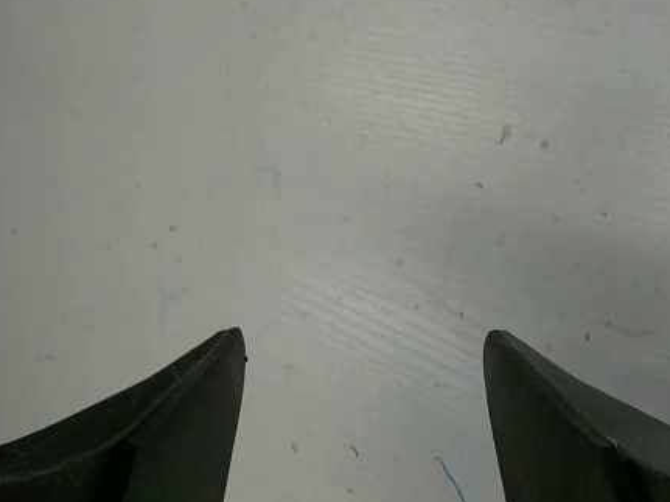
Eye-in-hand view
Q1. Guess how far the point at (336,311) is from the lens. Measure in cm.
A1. approx. 26.0 cm

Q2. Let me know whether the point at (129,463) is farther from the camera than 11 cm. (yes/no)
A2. no

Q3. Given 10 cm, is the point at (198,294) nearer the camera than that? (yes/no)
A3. no

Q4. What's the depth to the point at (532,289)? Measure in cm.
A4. approx. 21.5 cm

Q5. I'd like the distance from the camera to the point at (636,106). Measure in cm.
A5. approx. 19.6 cm

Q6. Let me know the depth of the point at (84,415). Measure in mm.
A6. approx. 94 mm

